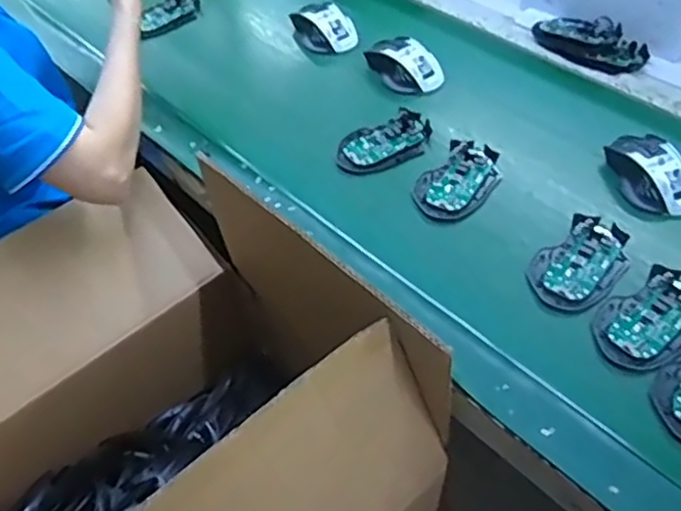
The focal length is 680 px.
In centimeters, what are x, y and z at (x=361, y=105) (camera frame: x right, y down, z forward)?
(2.6, -18.5, 83.2)

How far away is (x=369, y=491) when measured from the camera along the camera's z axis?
57.8 centimetres

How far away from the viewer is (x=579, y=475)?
1.649ft

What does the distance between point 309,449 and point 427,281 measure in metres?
0.202

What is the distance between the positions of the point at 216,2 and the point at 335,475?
2.756ft

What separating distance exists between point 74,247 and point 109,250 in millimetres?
37

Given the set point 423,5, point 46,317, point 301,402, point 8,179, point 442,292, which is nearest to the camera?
point 301,402

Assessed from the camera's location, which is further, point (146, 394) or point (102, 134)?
point (146, 394)

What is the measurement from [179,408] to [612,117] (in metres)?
0.633

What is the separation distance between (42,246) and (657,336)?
0.655m

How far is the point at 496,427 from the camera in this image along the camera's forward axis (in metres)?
0.545

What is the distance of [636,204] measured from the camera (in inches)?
26.38

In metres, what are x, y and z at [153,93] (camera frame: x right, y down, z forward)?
(-0.244, -0.212, 0.903)

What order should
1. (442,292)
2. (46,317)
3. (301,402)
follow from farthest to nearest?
(46,317) → (442,292) → (301,402)

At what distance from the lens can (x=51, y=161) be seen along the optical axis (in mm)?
702

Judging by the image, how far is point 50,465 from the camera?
2.671 ft

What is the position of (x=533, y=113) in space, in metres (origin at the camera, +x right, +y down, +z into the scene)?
(0.229, -0.169, 0.790)

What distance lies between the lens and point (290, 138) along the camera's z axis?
812mm

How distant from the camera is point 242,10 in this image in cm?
107.9

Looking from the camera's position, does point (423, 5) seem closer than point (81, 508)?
No

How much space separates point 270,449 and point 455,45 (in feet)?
1.946

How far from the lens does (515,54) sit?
88.1cm

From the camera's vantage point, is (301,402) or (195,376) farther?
(195,376)
